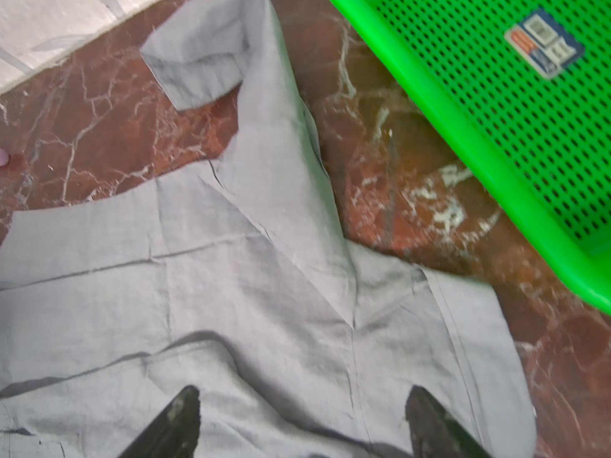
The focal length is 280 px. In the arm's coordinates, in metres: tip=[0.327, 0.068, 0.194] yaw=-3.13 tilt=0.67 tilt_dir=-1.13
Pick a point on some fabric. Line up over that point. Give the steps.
Fabric: pixel (203, 280)
Where the gripper would land: (355, 321)
Error right in the picture ≈ -0.169 m
Error up in the picture ≈ 0.035 m
Picture right, in the arm's axes = (cos(yaw), sin(yaw)) = (cos(-3.13), sin(-3.13)) = (-1.000, -0.012)
Picture up, in the arm's axes = (-sin(yaw), cos(yaw)) = (0.012, -1.000)
Move = error right × picture right + error up × picture up = -0.169 × (-1.000, -0.012) + 0.035 × (0.012, -1.000) = (0.169, -0.033) m
Goal = tip + move = (0.327, 0.068) + (0.169, -0.033) = (0.496, 0.035) m
Distance to move = √(0.169² + (-0.033)²) = 0.172 m
Lined up before the move (within 0.02 m)? 0.172 ≥ 0.02, so no
